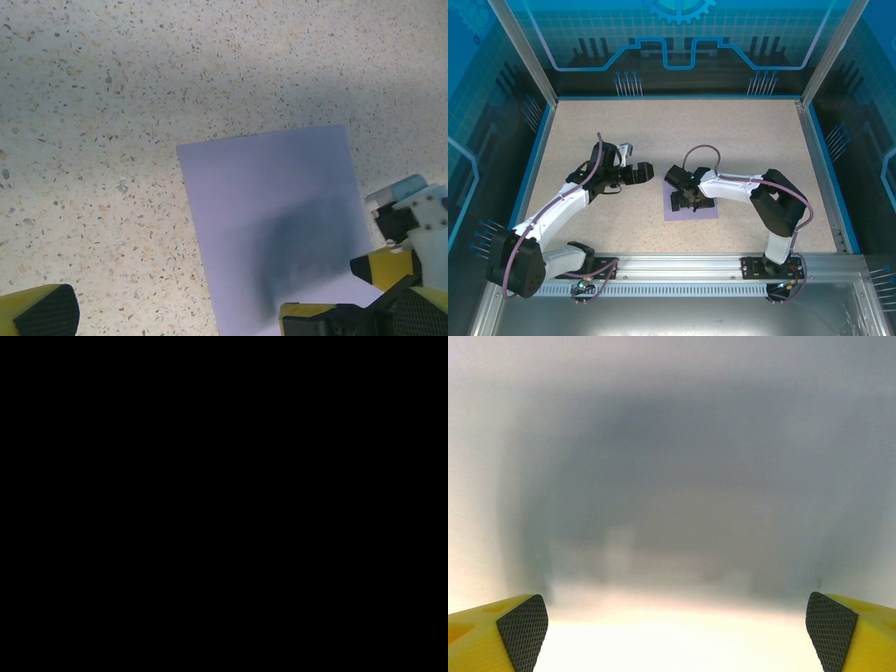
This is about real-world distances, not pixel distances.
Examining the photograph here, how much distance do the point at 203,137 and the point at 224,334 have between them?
0.482 feet

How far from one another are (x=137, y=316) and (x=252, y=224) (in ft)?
0.360

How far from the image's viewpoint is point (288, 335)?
0.715 ft

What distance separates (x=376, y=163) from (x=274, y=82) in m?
0.162

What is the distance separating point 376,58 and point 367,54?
0.72 inches

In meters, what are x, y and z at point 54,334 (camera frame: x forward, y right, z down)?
(0.082, -0.043, 0.042)

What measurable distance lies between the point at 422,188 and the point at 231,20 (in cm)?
20.2

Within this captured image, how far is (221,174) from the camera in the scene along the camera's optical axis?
0.258m

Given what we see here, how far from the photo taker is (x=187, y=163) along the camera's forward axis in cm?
24.4

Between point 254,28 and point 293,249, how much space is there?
7.88 inches

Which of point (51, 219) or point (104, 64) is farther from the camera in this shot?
point (104, 64)

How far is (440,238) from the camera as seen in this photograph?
0.184m

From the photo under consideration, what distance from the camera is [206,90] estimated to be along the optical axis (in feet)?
0.865

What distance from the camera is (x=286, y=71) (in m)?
0.316

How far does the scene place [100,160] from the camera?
212mm

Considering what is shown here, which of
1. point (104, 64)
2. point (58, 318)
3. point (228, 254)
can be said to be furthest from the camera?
point (228, 254)

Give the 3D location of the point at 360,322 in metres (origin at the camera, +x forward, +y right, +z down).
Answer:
(0.182, 0.077, 0.087)

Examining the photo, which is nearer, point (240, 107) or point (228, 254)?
point (228, 254)

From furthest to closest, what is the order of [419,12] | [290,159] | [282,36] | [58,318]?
[419,12] → [282,36] → [290,159] → [58,318]

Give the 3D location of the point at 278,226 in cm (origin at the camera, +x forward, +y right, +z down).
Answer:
(28.0, 4.6, 5.0)

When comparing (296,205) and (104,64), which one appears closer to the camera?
(104,64)

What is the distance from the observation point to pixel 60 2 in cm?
21.5

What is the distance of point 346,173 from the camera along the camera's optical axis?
0.340m
